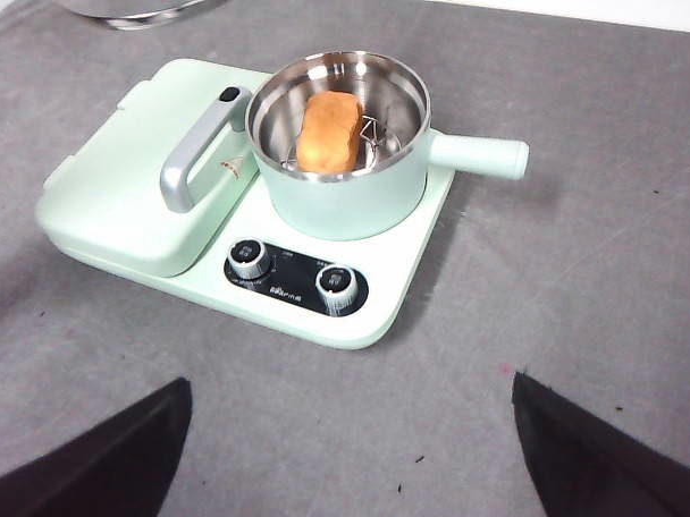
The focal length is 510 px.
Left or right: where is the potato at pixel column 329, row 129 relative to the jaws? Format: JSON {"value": "left"}
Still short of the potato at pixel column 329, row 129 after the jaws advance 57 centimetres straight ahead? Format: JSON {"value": false}
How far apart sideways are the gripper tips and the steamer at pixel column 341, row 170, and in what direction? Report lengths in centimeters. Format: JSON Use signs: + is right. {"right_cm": -0.9}
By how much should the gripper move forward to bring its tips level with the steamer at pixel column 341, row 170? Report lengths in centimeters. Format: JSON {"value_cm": 32.3}
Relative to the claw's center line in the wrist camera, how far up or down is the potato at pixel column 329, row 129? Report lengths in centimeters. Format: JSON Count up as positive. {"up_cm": 2.8}
